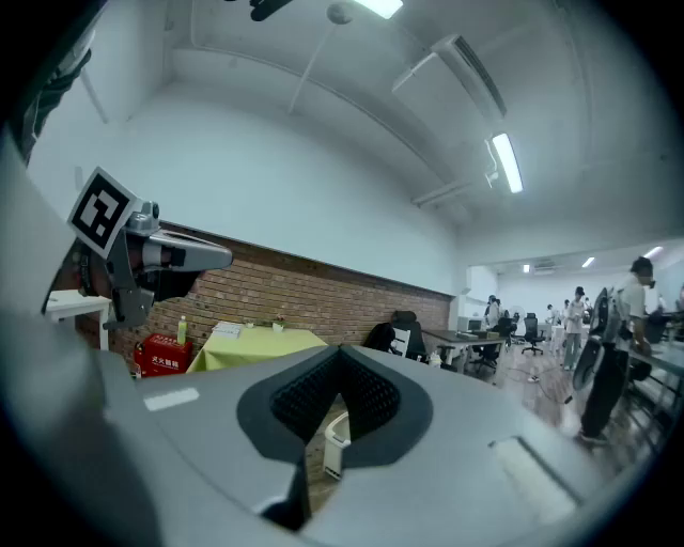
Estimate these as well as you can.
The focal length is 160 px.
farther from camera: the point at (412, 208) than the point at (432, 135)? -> Yep
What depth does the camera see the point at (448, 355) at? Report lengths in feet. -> 5.4 ft
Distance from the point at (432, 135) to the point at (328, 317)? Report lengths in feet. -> 8.8 ft
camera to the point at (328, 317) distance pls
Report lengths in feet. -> 5.4 ft
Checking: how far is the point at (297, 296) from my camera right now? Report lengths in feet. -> 4.9 ft
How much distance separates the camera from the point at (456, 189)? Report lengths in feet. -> 6.3 ft
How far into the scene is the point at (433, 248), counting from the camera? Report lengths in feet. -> 8.7 ft
